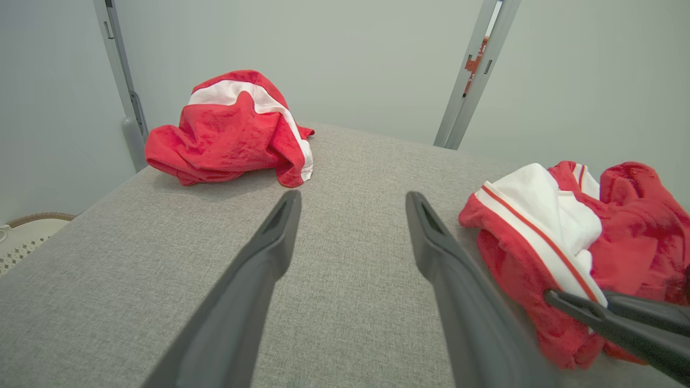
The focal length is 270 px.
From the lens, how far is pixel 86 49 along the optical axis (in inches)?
19.93

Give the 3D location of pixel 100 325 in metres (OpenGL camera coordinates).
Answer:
(-0.166, -0.095, -0.171)

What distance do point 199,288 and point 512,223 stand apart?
238mm

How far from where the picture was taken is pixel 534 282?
0.170 metres

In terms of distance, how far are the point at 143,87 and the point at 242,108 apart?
0.784 metres

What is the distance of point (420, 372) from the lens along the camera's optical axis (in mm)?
173

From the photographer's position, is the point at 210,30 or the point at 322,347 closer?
the point at 322,347

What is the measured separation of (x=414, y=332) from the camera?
19.2 centimetres

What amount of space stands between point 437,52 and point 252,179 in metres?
0.590

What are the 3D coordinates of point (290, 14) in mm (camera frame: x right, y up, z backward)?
(-132, 433, -653)

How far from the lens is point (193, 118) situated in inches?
11.00

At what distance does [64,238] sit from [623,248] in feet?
1.496

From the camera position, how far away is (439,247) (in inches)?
3.02

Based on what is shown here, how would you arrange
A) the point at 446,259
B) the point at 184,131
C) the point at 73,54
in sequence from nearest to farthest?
the point at 446,259
the point at 184,131
the point at 73,54

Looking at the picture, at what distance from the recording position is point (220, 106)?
0.280 meters

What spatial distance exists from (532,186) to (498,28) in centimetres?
59.9

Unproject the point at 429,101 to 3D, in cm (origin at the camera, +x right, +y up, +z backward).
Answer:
(23.8, 23.4, -72.0)

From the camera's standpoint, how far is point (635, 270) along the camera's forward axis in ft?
0.550

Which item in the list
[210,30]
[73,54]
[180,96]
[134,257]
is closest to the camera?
[134,257]

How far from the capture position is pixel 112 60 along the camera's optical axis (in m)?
0.570

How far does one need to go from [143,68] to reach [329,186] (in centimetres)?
82.9

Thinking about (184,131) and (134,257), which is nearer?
(134,257)

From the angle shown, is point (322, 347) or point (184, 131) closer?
point (322, 347)
